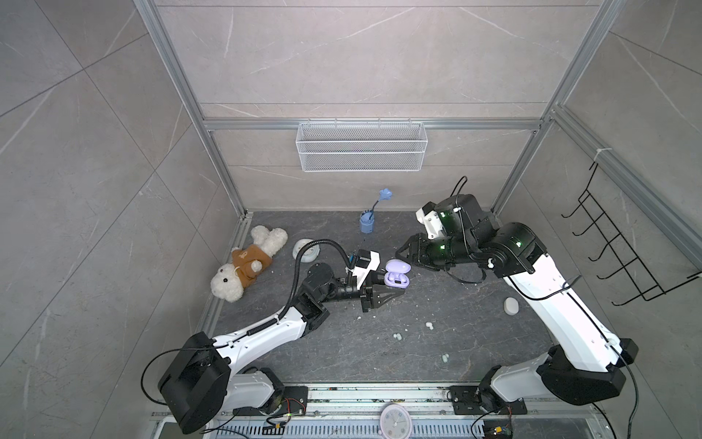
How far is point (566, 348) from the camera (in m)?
0.421
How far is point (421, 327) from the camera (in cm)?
88.9
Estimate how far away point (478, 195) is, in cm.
121.5
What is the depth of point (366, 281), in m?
0.617
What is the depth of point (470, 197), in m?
0.457
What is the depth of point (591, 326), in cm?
39.6
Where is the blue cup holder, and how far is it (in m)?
(367, 217), 1.088 m
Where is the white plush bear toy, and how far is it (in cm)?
(268, 242), 98.6 cm
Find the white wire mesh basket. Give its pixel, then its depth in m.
(353, 150), 0.898 m
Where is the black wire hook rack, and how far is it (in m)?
(600, 222), 0.738 m
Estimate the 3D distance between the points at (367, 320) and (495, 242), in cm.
59.4
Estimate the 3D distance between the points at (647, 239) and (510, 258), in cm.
52.1
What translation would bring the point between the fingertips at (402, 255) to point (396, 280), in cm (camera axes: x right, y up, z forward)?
-1.6, -5.5, -2.4
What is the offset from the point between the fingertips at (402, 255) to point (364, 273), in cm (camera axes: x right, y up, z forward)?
-9.3, -3.3, -5.9
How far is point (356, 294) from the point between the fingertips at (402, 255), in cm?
14.4
